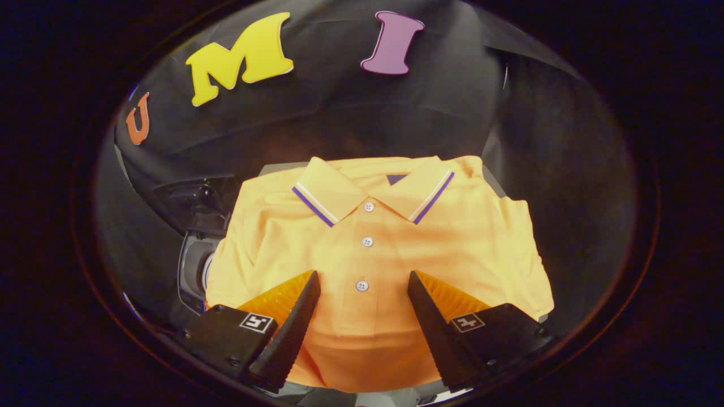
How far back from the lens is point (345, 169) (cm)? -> 20.3 cm.
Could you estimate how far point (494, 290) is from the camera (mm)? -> 106 mm.
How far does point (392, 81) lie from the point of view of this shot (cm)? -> 38.1 cm.
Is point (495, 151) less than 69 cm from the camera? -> Yes.
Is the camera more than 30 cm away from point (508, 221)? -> No.
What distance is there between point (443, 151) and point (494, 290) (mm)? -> 594 mm.
